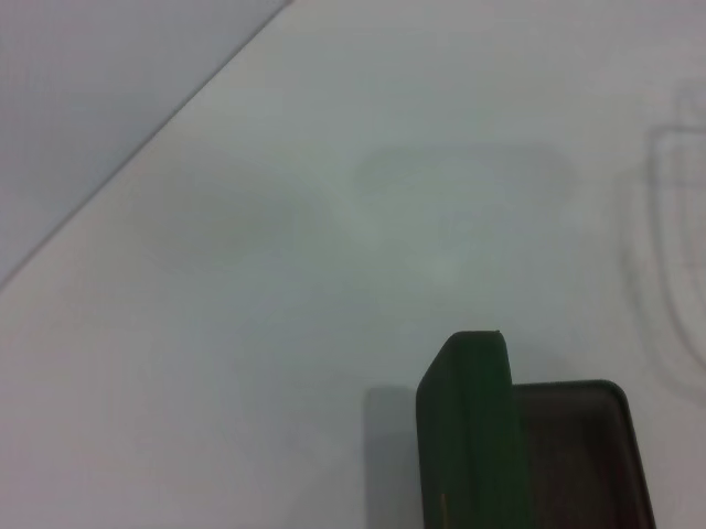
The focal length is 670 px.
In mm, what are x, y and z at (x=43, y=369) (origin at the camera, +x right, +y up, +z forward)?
(-136, -46, 306)

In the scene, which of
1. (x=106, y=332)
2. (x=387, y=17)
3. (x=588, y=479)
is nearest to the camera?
(x=588, y=479)

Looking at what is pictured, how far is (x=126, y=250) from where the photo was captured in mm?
330

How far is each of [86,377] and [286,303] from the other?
0.310ft

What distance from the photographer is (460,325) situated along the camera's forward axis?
0.299 meters

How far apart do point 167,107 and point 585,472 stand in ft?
0.869

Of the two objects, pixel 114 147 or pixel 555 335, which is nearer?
pixel 555 335

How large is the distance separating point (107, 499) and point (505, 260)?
0.201 metres

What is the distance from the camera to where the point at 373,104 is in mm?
356

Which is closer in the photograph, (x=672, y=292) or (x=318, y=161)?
(x=672, y=292)

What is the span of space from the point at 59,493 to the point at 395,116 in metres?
0.236

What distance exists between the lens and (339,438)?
0.924ft

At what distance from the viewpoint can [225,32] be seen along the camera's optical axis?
36.3cm

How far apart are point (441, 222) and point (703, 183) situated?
12.4 cm

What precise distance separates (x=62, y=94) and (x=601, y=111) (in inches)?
10.11

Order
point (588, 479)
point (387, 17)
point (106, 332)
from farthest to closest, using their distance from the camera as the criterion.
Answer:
point (387, 17) → point (106, 332) → point (588, 479)

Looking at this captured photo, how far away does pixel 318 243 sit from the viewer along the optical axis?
0.323 metres

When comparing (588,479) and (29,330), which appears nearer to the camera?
(588,479)

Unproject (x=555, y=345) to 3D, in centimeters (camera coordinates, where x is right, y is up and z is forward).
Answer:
(9.1, -3.4, 29.1)

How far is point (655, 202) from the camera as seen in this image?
0.318 m

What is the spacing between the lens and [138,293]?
319mm

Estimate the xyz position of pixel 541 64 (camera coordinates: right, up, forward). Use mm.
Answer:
(104, 108, 359)

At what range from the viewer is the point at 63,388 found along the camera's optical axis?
301 mm
